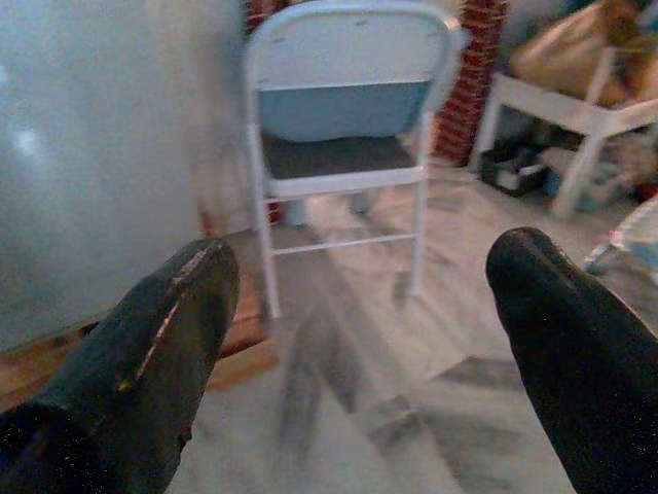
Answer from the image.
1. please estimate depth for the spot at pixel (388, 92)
approximately 91.1 cm
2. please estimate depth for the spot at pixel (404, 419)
approximately 89.7 cm
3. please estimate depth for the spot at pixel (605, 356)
approximately 6.4 cm
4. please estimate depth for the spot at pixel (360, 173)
approximately 94.8 cm
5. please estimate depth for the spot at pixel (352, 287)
approximately 120.3 cm
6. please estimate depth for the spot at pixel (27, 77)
approximately 57.2 cm
